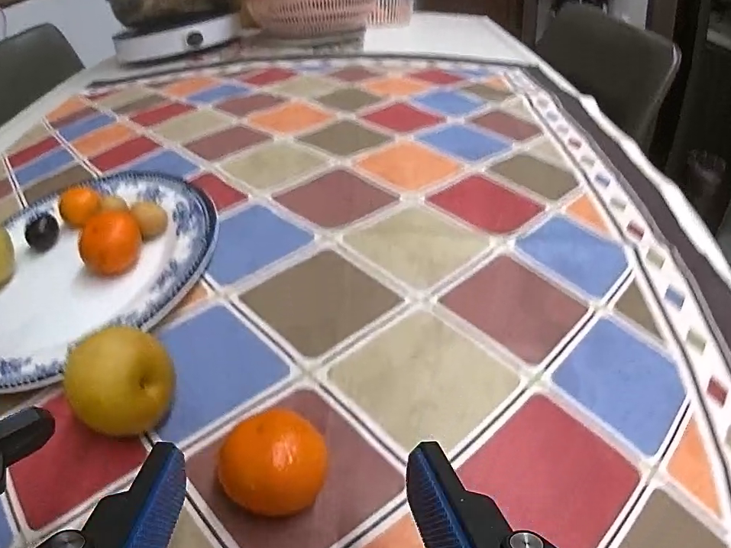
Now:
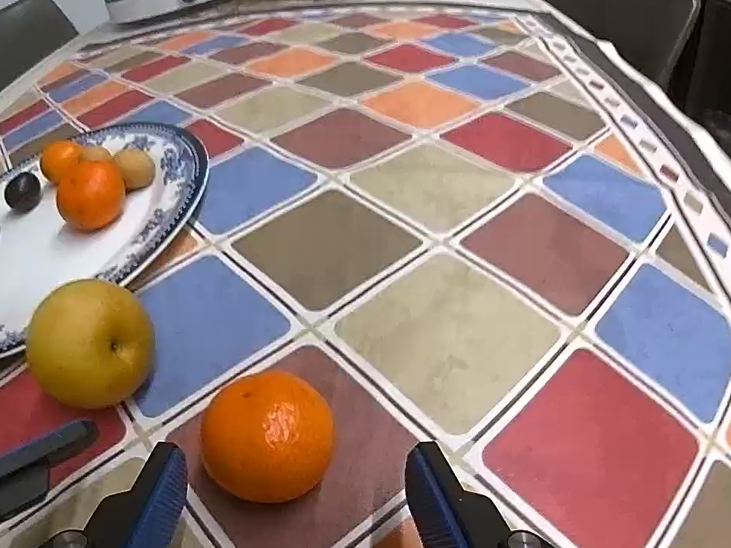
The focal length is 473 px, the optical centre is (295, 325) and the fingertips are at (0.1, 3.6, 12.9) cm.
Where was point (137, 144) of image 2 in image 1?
[150, 195]
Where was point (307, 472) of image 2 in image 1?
[305, 491]
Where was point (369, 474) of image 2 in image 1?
[355, 495]
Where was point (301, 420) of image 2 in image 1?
[301, 448]
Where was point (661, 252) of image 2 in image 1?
[618, 306]
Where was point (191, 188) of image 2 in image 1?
[202, 243]
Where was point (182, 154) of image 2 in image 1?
[192, 208]
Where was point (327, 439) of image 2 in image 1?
[321, 465]
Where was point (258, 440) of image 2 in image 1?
[267, 464]
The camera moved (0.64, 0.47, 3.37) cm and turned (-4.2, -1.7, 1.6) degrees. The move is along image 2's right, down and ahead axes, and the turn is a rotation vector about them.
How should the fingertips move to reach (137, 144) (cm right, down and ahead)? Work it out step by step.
Match in image 1: (150, 195)
Lens distortion: too large to triangulate
Depth by eye: about 29.7 cm
Right of the camera: about -10.9 cm
Down from the camera: about -12.5 cm
Offset = (right, down, depth) - fingertips = (-10.9, -12.5, 29.7) - (0.1, 3.6, 12.9) = (-11.0, -16.1, 16.8) cm
Between the fingers? no
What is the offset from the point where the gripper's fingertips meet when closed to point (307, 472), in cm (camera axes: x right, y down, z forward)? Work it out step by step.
Match in image 1: (305, 491)
Lens distortion: too large to triangulate
Depth by eye: about 12.5 cm
Right of the camera = (x - centre x) * depth / focal length = (307 - 295) * 12.5 / 473 = 0.3 cm
Down from the camera = (y - centre y) * depth / focal length = (472 - 325) * 12.5 / 473 = 3.9 cm
Offset = (right, down, depth) - fingertips = (0.3, 3.9, 12.5) - (0.1, 3.6, 12.9) = (0.2, 0.3, -0.4) cm
Between the fingers? yes
